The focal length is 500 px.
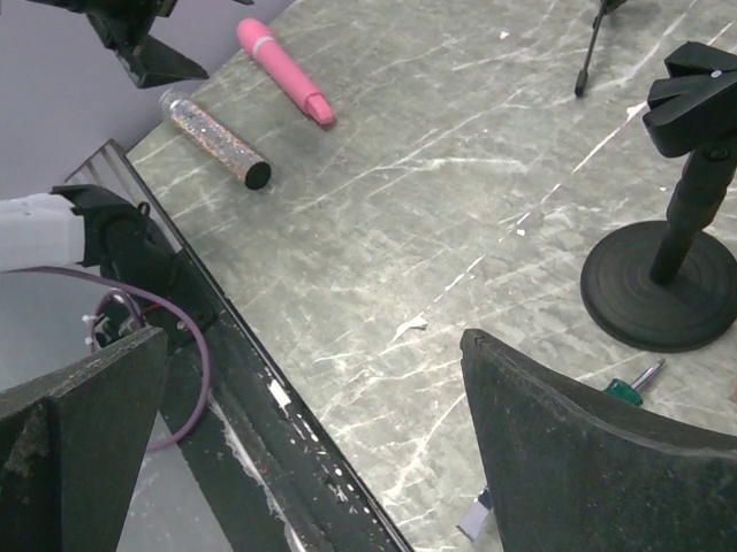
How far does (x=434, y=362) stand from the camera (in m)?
0.446

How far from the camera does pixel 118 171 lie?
2.282 feet

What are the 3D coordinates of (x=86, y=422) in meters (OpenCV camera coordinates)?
(-0.058, 0.030, 0.097)

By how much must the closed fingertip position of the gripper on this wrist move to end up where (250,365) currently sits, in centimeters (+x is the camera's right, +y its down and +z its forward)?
(-10.3, 7.2, 35.1)

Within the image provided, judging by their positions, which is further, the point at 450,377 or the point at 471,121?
the point at 471,121

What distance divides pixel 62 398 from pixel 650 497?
94mm

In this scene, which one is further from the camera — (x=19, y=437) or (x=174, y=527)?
(x=174, y=527)

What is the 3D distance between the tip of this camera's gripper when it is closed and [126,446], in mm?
57

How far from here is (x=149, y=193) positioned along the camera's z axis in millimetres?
656

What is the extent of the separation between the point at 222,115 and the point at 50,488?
0.664 metres

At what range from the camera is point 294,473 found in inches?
17.33

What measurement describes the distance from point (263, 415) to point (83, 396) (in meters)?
0.394

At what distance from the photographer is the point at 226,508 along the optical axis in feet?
1.446

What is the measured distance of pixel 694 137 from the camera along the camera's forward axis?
0.242 meters

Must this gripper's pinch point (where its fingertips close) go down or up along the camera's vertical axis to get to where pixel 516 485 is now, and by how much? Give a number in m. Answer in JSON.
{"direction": "down", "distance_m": 0.025}

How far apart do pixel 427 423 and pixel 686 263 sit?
237 mm

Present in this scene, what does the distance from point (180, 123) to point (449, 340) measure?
0.454 metres

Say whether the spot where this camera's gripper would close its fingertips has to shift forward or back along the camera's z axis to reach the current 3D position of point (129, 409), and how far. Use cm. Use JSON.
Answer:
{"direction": "back", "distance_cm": 3.1}

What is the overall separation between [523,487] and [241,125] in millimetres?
638

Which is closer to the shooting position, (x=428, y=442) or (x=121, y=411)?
(x=121, y=411)

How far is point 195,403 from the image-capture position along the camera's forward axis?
1.625ft

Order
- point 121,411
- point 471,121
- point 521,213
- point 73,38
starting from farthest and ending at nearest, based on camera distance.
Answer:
point 73,38, point 471,121, point 521,213, point 121,411

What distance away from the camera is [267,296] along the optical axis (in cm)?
52.9

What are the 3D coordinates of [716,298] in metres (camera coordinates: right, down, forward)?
(0.254, 0.016, 0.384)

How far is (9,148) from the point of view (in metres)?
0.645

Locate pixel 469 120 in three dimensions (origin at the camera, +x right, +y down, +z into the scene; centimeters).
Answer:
(10.6, -16.7, 54.4)

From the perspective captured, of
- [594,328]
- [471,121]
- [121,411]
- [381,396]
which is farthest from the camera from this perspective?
[471,121]
